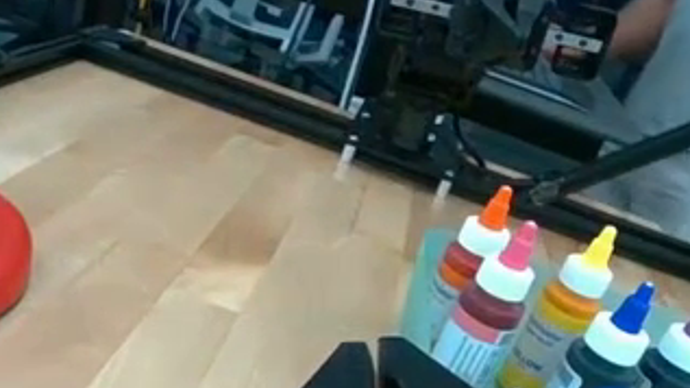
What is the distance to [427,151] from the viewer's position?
769 mm

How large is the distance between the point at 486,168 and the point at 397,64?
161 millimetres

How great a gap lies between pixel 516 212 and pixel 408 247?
0.20m

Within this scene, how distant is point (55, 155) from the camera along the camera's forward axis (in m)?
0.53

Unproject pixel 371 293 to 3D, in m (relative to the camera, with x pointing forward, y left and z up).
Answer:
(0.499, -0.018, -0.071)

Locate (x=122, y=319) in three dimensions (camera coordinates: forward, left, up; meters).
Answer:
(0.377, 0.122, -0.069)

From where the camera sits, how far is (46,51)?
706 mm

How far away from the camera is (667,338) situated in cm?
30.9

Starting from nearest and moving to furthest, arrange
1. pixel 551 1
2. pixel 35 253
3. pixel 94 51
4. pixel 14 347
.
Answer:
pixel 14 347 < pixel 35 253 < pixel 551 1 < pixel 94 51

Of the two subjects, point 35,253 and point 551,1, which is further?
point 551,1

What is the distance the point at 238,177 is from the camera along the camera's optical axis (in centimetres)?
61.3

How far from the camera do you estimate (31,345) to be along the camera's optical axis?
1.091ft

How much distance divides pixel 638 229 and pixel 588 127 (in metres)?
0.29

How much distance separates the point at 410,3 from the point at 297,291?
0.820ft

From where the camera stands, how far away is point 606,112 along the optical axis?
114.2 cm

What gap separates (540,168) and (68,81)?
2.018ft

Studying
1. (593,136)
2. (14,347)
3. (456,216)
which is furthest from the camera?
(593,136)

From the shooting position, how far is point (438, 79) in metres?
0.73

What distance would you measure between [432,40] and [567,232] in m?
0.28

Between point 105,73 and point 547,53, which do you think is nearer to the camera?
point 547,53

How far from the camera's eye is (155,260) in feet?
1.46

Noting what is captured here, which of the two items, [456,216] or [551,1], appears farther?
[456,216]

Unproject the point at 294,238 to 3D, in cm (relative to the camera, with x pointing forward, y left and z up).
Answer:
(54.1, 3.9, -3.5)
